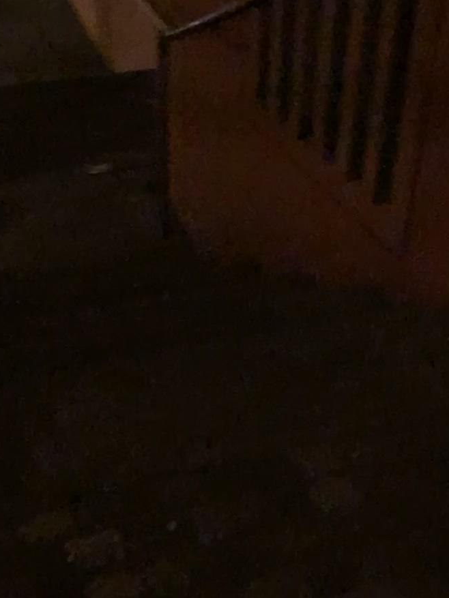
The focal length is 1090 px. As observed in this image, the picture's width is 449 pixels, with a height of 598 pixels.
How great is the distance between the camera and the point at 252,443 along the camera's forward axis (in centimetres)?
204

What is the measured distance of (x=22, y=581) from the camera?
1731mm

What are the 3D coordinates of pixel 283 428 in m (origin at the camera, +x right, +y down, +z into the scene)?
(0.11, 0.25, 2.08)

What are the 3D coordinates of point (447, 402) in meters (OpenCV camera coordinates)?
(0.44, 0.21, 2.15)

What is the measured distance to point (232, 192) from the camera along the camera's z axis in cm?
350

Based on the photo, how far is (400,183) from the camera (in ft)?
8.35

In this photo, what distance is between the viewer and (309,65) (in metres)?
2.92

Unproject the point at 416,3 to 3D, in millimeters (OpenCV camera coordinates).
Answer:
(407, -625, 2360)

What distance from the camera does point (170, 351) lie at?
2354mm

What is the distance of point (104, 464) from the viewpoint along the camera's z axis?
6.53 feet

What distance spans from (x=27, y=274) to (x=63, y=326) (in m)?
1.07

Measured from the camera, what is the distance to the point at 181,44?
132 inches

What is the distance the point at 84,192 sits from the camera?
4578 mm
